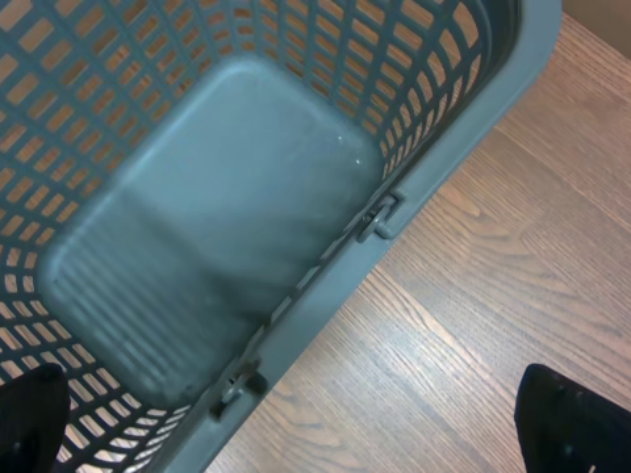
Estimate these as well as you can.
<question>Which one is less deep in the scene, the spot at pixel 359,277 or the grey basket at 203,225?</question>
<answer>The spot at pixel 359,277</answer>
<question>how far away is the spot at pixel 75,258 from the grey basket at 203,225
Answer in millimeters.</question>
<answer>145 mm</answer>
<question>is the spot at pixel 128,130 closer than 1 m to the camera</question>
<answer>Yes</answer>
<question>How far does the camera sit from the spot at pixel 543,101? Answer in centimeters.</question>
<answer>51 cm</answer>
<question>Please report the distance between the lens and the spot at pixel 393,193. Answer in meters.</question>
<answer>0.20 m</answer>
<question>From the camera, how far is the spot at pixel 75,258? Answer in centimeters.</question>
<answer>45 cm</answer>
